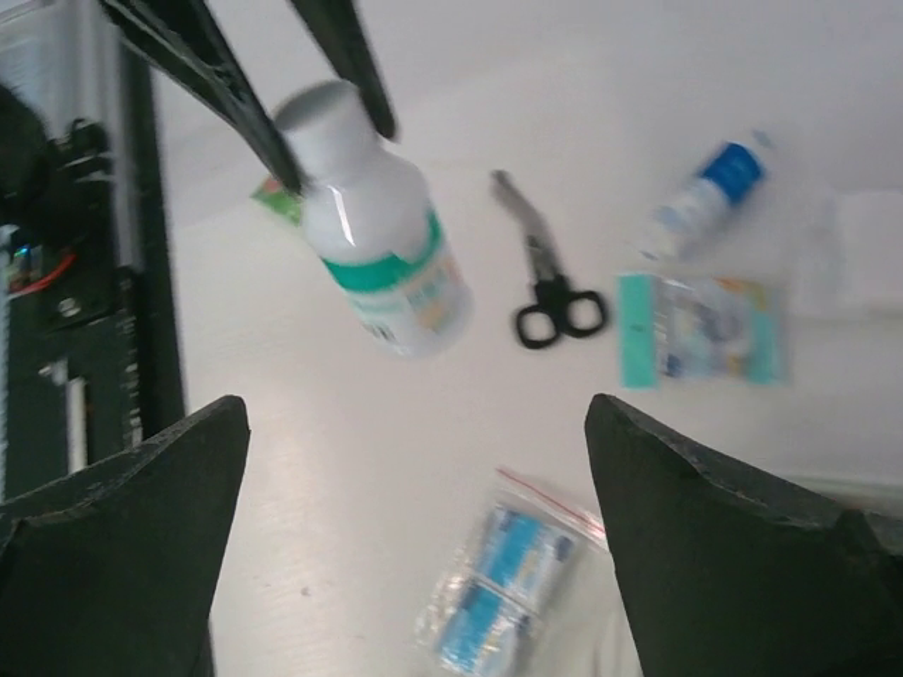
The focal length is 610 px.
Input: Project the fingertip-to-white bottle near <370, 222> vector onto the approach axis: how long is it, in inches?
Output: Looks like 2.8 inches.
Input: What's the remaining forward stroke to the teal-edged packet near <698, 321>, in inches?
Output: Still 6.4 inches.
Input: Tell me whether the teal-edged packet near <698, 321> is left or right of the end effector.
Output: Looks like right.
Input: Should the end effector go left or right so it's aligned with the white bottle near <370, 222>?
Output: For the white bottle near <370, 222>, it's left.
